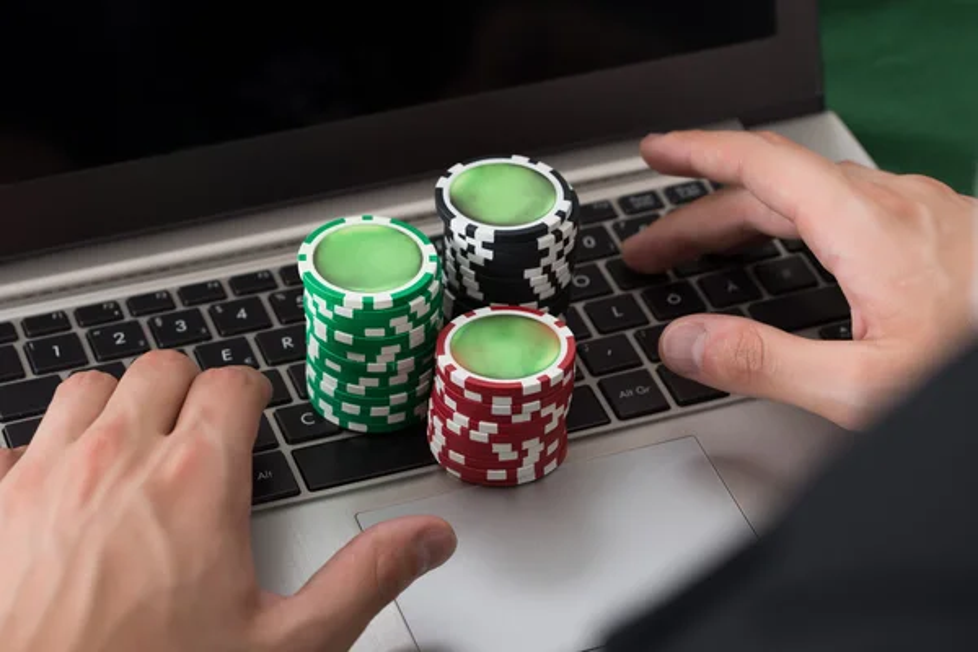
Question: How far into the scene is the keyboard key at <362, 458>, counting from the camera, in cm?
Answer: 59.4 cm

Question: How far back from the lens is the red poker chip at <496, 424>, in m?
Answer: 0.570 m

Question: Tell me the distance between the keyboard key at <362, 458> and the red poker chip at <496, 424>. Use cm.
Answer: 4.8 cm

